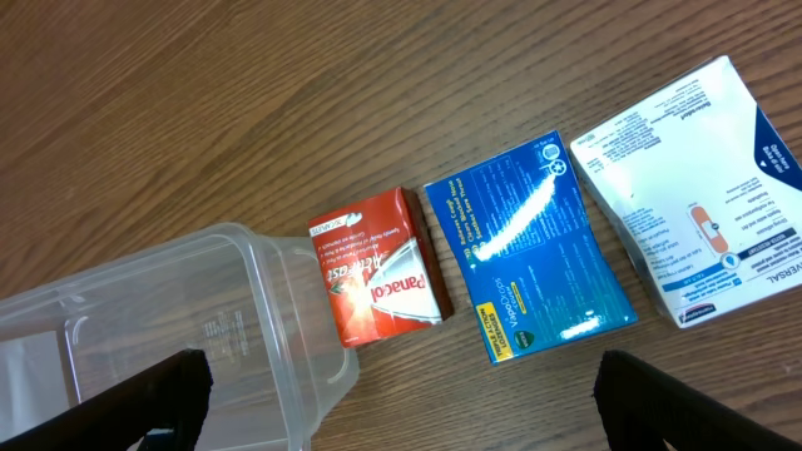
> Pulling the container @ column 218, row 293 to centre it in the picture: is the leading edge its right or left side?
1: left
2: right
2
> A vertical line starts at the photo's centre and slides sideways. To cross the container @ column 218, row 293 before reaching a side edge, which way should it slide, left or right?
1: left
2: right
1
> Which vertical rule-of-thirds line is the blue box @ column 549, row 301 nearer to: right or left?
1: right
2: left
1
